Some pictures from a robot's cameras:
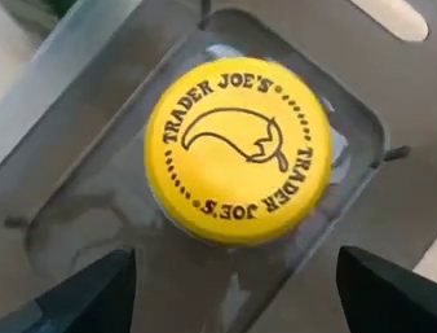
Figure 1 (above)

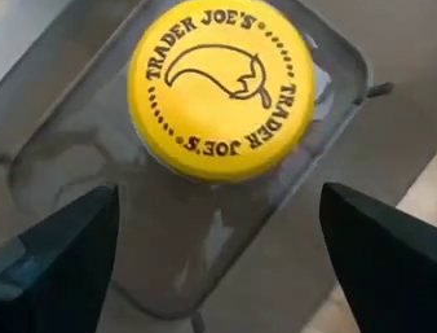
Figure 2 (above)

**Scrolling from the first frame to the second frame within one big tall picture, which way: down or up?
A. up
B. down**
B. down

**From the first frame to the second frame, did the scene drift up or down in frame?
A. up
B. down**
A. up

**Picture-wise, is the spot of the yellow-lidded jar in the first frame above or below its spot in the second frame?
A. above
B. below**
B. below

